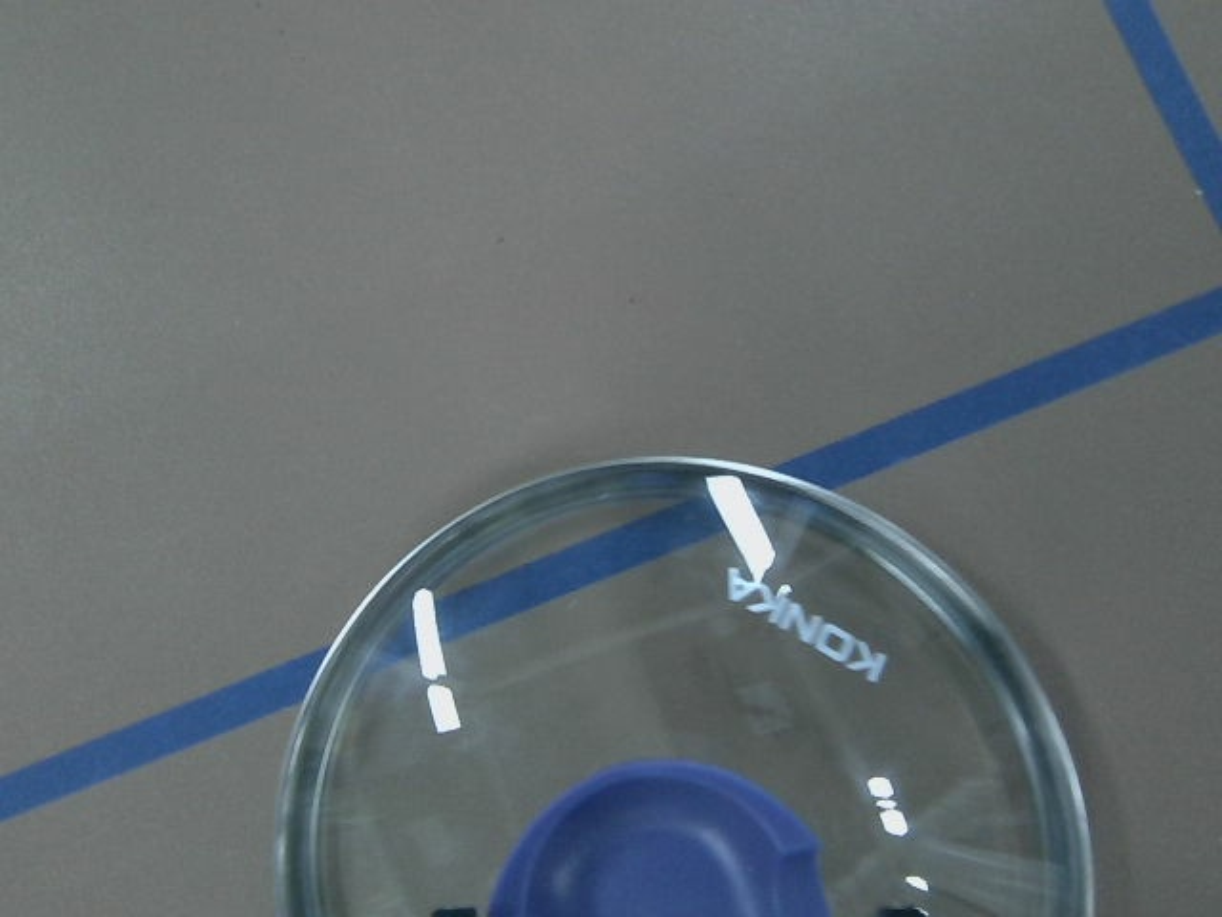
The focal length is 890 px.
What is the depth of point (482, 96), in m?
0.226
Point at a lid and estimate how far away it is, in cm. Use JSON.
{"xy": [646, 677], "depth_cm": 20.7}
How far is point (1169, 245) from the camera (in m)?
0.210
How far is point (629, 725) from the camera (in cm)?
20.6
